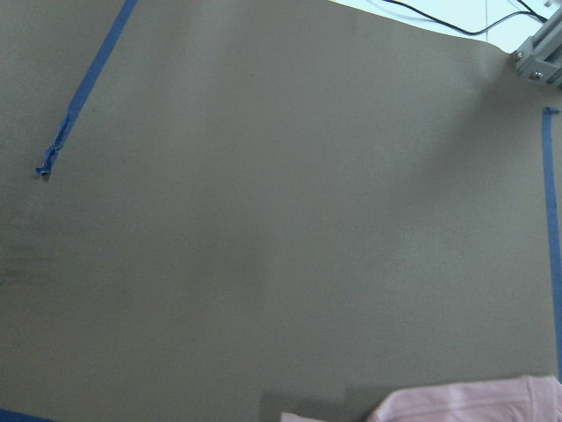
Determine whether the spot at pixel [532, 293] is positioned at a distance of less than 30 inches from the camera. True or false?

True.

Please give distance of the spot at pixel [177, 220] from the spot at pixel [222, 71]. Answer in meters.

~0.140 meters.

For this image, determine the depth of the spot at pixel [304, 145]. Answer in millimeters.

~333 millimeters.

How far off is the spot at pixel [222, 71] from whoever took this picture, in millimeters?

~348 millimeters.

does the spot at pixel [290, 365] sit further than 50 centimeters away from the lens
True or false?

False.

